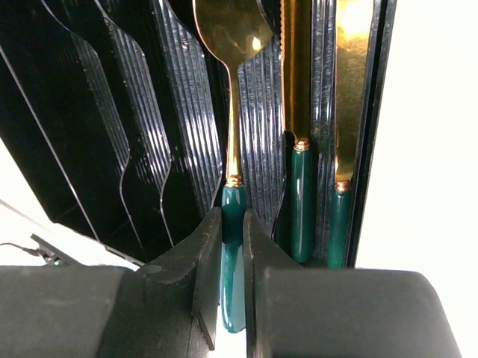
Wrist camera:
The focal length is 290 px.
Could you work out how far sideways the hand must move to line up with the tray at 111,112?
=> Left by 9.5 cm.
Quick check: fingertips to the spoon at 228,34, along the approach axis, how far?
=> 4.3 cm.
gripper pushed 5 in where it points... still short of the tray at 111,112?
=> No.
